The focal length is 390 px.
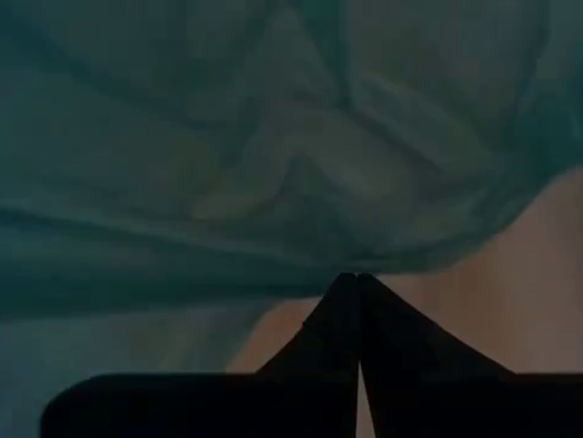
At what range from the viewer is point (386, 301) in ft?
0.278

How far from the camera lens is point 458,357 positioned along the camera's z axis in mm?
60

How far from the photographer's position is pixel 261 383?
0.115ft

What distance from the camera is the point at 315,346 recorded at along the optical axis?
0.065 metres

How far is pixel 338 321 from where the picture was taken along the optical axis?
7.4 cm

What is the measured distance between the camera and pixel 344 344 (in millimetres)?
66

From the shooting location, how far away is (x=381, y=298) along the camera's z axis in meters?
0.086
